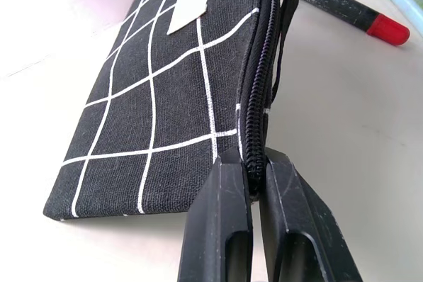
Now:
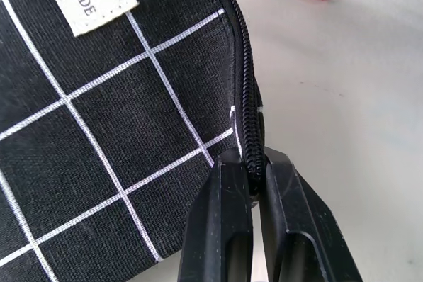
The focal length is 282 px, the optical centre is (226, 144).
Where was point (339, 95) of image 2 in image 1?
[399, 143]
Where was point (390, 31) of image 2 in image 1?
out of view
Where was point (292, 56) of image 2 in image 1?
[357, 97]
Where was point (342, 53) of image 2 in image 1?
[408, 102]
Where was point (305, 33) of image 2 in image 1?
[373, 77]
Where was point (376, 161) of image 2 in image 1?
out of view
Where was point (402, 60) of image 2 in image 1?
out of view
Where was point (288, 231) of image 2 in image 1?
on the gripper
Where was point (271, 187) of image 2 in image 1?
on the gripper
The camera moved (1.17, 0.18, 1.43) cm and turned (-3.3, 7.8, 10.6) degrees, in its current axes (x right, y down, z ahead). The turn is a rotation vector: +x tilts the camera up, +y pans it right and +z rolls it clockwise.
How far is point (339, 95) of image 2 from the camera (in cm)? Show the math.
In image 1: (399, 143)
Lens distortion: small
Without the rotation = (399, 143) rotated by (3.3, -7.8, -10.6) degrees = (347, 101)
Shift in x = 347 - 339 = 8 px, too small to triangulate
Depth ≈ 18.5 cm
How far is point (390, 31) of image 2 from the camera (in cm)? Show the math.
In image 1: out of view, so can't triangulate
Depth ≈ 23.0 cm
